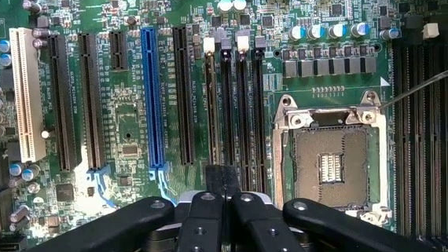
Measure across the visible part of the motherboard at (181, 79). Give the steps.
Actual span ≈ 26.6 cm
Endpoints: (1, 87), (393, 70)
Span in pixels = √((393 - 1)² + (87 - 70)²) = 392 px
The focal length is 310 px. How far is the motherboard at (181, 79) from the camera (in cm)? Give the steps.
Depth = focal length · actual span / span in pixels = 310 · 26.6 / 392 = 21.0 cm
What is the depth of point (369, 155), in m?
0.21
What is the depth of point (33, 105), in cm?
20.1
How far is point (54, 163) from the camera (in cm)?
21.5
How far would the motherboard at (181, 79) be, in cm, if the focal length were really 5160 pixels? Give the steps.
Depth = focal length · actual span / span in pixels = 5160 · 26.6 / 392 = 350.1 cm
